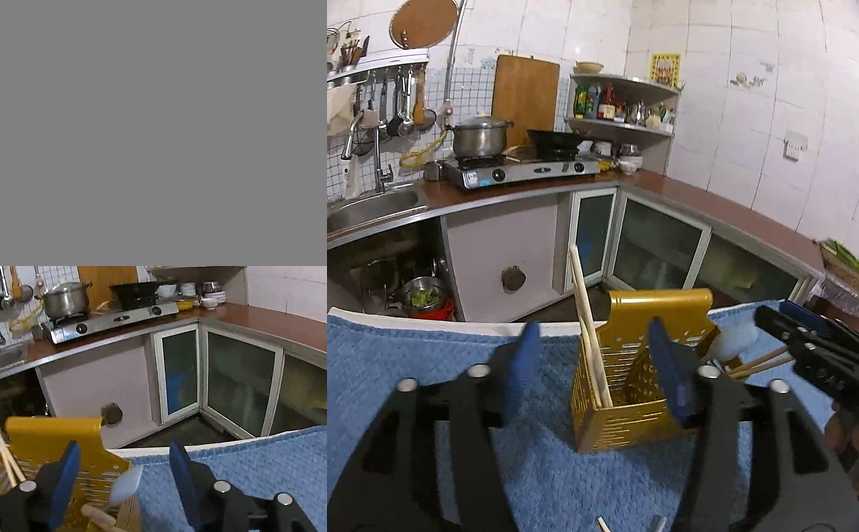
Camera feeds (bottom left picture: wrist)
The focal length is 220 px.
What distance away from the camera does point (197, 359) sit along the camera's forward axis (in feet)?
4.451

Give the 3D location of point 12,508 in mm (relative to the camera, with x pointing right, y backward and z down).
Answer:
(-49, -56, 39)

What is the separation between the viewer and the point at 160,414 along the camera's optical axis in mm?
1385

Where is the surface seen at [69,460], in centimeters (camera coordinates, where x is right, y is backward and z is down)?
(-4.3, -9.6, 3.0)

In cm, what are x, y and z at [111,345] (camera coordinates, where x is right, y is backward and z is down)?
(-25.7, -105.8, -26.6)

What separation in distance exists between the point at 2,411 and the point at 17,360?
0.415m

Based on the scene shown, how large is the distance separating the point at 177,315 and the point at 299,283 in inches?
33.76

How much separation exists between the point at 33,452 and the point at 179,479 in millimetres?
167

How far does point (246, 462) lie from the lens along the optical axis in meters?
0.339

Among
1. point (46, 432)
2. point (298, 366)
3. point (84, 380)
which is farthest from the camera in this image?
point (84, 380)

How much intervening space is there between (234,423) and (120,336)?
84.1 cm

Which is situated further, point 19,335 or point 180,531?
point 19,335

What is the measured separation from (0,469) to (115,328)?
3.236 feet

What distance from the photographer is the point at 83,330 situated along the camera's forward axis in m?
0.955

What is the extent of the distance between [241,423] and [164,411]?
0.483 meters

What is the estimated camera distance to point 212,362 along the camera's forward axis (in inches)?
51.56

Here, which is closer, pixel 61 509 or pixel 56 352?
pixel 61 509

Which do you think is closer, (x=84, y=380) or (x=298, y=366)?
(x=298, y=366)

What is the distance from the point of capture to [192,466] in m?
0.098

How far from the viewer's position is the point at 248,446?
14.34 inches

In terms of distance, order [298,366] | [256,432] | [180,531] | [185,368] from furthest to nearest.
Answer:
1. [185,368]
2. [256,432]
3. [298,366]
4. [180,531]

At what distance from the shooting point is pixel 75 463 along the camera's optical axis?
4.02 inches

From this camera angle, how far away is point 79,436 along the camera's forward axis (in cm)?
18.1
